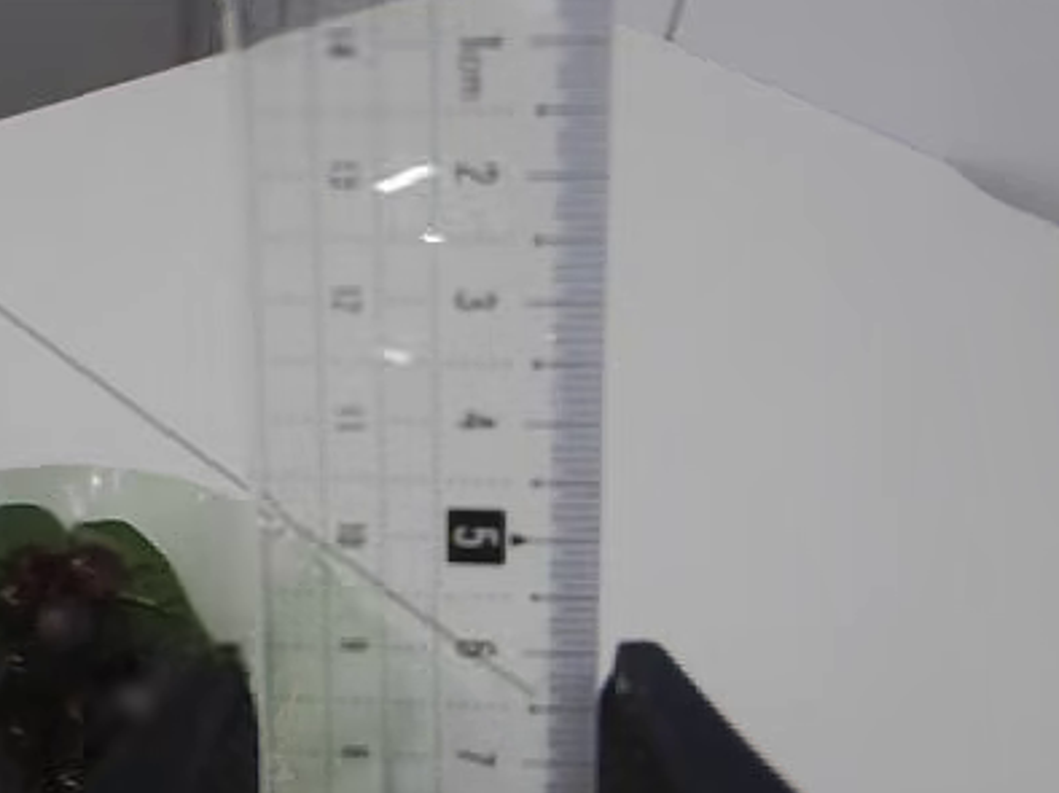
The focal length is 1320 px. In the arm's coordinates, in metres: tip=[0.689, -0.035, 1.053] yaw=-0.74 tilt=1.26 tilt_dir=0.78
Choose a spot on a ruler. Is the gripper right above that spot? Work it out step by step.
Ruler: pixel (423, 431)
Going straight down, the gripper lands at: (420, 683)
Offset right in the picture ≈ -0.004 m
Offset up in the picture ≈ 0.007 m
Picture right, in the arm's axes = (cos(yaw), sin(yaw)) = (cos(-0.74), sin(-0.74)) = (0.738, -0.674)
Picture up, in the arm's axes = (-sin(yaw), cos(yaw)) = (0.674, 0.738)
Move = offset right · picture right + offset up · picture up = -0.004 · (0.738, -0.674) + 0.007 · (0.674, 0.738) = (0.002, 0.008) m
New position = tip + move = (0.689, -0.035) + (0.002, 0.008) = (0.691, -0.027) m
Distance to move = √(0.002² + 0.008²) = 0.008 m
Lined up (within 0.02 m)? 0.008 < 0.02, so yes
